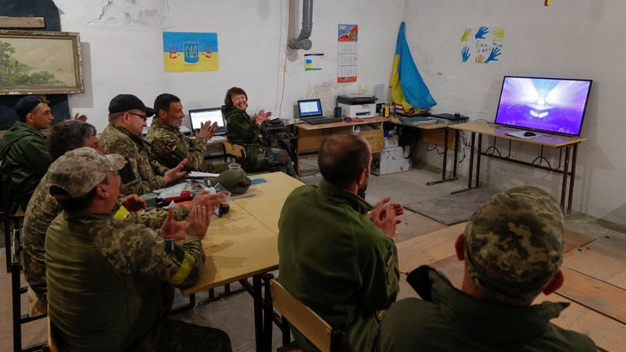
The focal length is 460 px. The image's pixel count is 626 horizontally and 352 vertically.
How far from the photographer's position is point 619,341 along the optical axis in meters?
2.27

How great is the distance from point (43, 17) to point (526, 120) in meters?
4.92

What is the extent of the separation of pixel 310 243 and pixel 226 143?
304 centimetres

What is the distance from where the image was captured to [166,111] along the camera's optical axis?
11.1ft

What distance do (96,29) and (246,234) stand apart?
3513 mm

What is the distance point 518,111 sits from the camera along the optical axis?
4941 mm

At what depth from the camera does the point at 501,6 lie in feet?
17.0

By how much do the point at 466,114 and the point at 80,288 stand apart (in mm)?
5293

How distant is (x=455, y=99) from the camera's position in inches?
235

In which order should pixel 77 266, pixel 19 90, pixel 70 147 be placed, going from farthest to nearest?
1. pixel 19 90
2. pixel 70 147
3. pixel 77 266

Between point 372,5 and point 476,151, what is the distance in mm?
2437

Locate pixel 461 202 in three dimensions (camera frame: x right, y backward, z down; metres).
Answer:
(1.64, -5.02, 0.29)

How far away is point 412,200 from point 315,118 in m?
1.67

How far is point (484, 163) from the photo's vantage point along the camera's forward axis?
5.71 m

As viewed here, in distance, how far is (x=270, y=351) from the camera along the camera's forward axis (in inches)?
80.8

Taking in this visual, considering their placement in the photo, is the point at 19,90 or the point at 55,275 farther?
the point at 19,90

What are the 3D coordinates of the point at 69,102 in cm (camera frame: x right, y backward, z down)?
(-246, -462, -75)

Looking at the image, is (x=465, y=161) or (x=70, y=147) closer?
(x=70, y=147)

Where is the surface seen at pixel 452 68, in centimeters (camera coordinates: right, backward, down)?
(181, -592, -140)

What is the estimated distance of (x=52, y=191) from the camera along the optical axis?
1.48 metres

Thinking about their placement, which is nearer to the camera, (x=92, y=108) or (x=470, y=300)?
(x=470, y=300)

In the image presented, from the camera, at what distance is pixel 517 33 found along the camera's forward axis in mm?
5059

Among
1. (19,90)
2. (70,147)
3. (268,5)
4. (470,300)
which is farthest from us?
(268,5)
